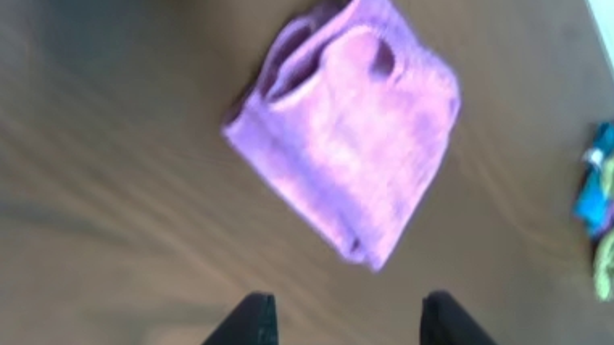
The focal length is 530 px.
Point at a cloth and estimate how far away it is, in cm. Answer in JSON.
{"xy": [340, 123], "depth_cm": 28.5}
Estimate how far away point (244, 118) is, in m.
0.267
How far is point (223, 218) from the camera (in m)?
0.279
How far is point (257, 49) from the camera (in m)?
0.291
